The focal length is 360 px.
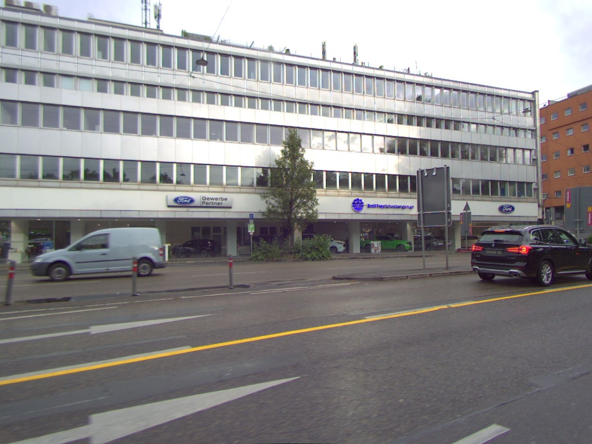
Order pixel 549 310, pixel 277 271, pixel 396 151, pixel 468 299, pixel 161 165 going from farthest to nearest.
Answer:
pixel 396 151
pixel 161 165
pixel 277 271
pixel 468 299
pixel 549 310

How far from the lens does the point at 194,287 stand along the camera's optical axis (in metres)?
9.71

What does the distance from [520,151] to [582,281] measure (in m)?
35.3

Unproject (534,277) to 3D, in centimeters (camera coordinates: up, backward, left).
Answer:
(-145, -992, -651)

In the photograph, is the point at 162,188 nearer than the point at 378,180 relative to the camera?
Yes

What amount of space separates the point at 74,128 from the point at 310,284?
24.2m

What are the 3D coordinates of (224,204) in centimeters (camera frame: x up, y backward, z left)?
(136, -2876, 569)

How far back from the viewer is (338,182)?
38890 mm

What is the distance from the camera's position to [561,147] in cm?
7445

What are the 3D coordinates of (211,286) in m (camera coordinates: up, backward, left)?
(-1.68, -9.88, 2.28)

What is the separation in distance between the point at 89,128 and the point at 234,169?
36.2 ft

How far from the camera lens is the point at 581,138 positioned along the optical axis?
232 ft

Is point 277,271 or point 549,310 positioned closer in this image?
point 549,310

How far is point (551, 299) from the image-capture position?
7562 millimetres

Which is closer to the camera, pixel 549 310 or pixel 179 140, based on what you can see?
pixel 549 310

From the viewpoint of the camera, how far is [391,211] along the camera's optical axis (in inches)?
1337

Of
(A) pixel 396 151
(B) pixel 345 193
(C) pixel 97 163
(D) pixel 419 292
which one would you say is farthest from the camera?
(A) pixel 396 151

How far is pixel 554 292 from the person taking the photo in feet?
27.5

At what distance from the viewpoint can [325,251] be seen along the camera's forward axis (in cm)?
2754

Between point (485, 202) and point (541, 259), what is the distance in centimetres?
3070

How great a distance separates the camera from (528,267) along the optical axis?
9.53 metres

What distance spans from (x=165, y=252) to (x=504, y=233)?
452 inches

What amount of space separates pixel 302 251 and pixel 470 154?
27184 mm
